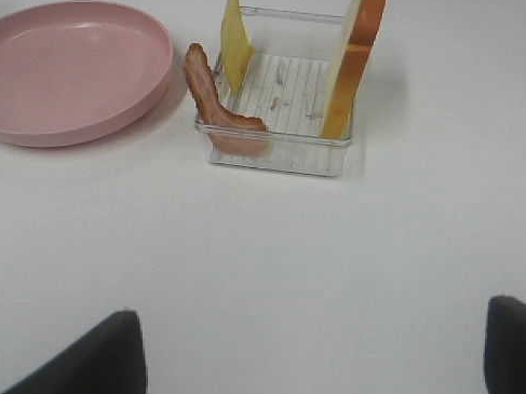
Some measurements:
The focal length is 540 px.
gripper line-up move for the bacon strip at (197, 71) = left 8.1 centimeters; up 1.4 centimeters
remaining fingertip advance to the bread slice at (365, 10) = 34.0 centimeters
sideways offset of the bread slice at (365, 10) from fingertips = right 5.3 centimeters
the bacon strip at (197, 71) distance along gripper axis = 34.5 centimeters
